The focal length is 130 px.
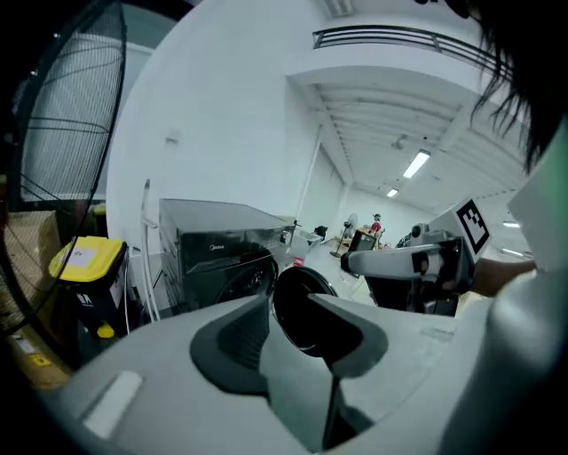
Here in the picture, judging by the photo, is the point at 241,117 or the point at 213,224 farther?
the point at 241,117

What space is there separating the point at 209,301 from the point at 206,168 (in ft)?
3.03

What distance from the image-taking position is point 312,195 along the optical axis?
288.6 centimetres

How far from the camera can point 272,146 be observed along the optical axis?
1303 millimetres

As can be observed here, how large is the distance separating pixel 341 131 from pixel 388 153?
3.619ft

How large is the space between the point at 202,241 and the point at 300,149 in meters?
1.89

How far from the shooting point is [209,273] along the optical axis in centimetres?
38.4

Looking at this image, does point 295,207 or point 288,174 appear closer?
point 288,174

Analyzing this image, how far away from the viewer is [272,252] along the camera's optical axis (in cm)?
64.4

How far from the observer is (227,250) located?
413 mm

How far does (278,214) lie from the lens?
6.109ft

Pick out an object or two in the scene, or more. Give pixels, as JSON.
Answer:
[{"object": "door", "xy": [307, 324]}]

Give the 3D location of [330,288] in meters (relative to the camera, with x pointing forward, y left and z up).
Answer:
(0.498, -0.180, -0.234)

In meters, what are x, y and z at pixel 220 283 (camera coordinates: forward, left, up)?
(0.439, 0.236, -0.196)

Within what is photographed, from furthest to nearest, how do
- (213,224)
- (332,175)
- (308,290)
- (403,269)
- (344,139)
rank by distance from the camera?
(332,175)
(344,139)
(308,290)
(213,224)
(403,269)

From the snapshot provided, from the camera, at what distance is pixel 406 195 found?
12.138 feet

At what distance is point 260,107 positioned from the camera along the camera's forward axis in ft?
3.24

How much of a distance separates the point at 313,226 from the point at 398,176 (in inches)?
109.36
